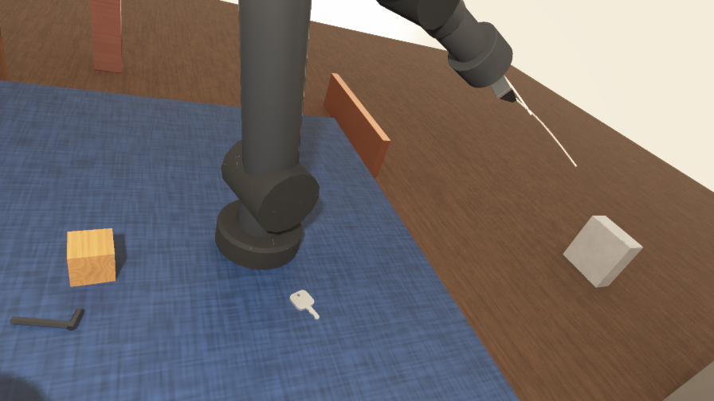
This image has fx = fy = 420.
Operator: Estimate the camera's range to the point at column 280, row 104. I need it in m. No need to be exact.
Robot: 0.39 m
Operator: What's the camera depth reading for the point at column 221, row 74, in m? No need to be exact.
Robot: 2.65 m
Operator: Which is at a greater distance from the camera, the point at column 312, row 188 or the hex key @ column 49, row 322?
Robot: the point at column 312, row 188
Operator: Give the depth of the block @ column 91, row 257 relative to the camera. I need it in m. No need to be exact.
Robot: 0.40 m
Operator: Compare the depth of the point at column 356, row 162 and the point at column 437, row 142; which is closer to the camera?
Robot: the point at column 356, row 162
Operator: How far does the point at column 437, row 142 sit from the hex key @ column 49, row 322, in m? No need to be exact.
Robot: 2.59 m
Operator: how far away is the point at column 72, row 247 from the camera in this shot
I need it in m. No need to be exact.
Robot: 0.40 m
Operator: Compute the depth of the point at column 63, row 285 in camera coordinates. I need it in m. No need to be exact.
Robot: 0.41 m
